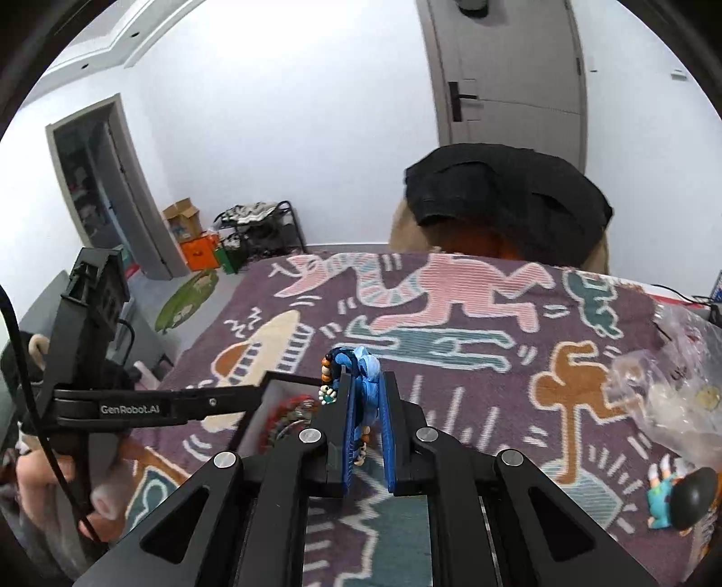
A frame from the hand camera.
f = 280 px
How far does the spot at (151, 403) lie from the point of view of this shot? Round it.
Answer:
approx. 0.10 metres
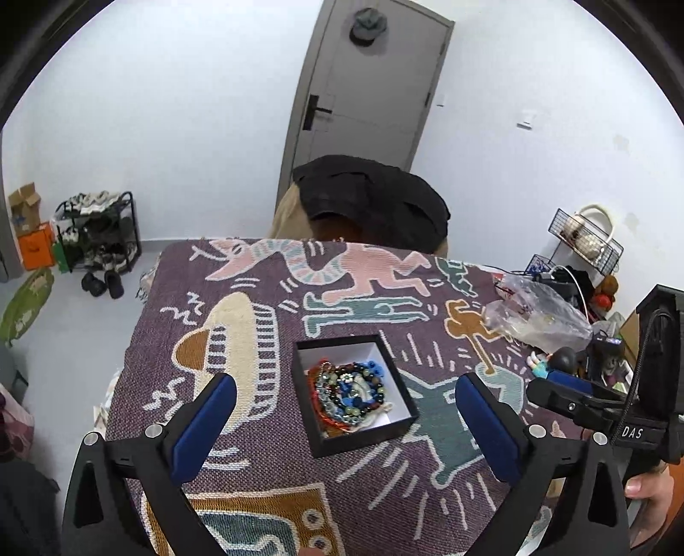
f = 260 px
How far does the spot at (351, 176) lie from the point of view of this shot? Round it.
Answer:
approx. 0.66 metres
